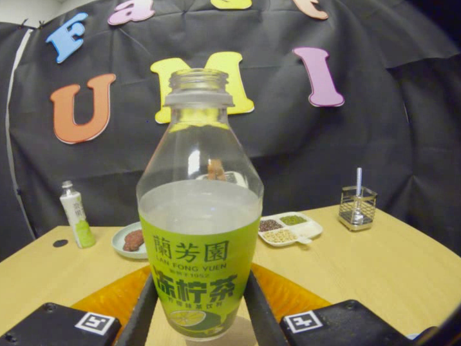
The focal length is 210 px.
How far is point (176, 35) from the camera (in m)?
0.588
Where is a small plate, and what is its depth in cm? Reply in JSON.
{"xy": [117, 241], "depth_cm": 48.5}
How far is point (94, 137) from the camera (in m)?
0.669
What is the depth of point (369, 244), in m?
0.312
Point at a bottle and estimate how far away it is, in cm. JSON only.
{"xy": [200, 190], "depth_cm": 8.4}
